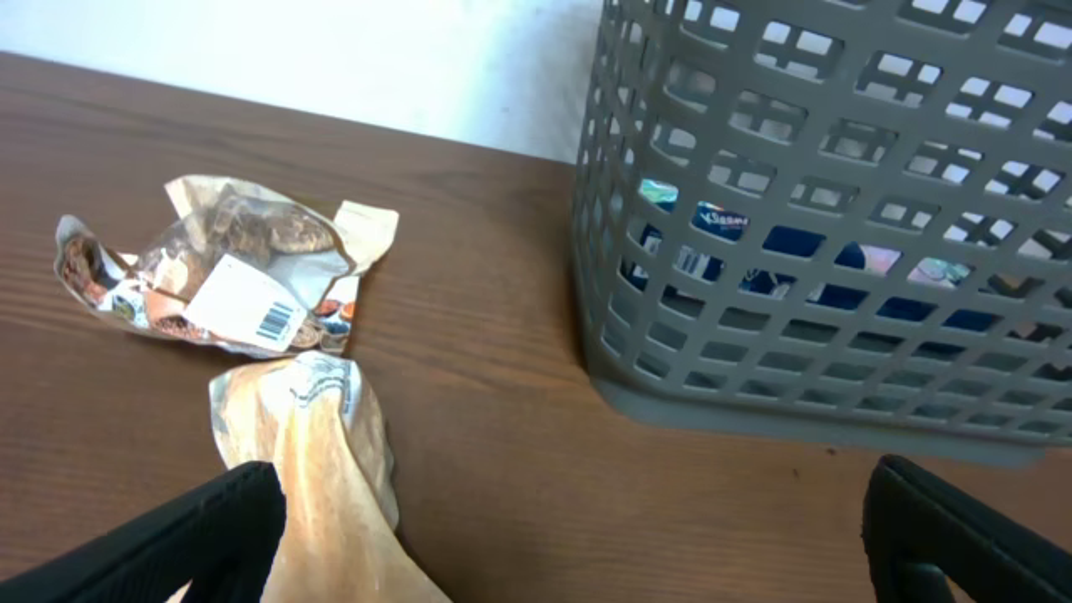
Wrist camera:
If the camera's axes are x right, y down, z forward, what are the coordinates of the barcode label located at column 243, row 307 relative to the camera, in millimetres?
(-149, 2, 271)
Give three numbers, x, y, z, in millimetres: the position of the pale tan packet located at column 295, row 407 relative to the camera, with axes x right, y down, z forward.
(-98, 42, 216)
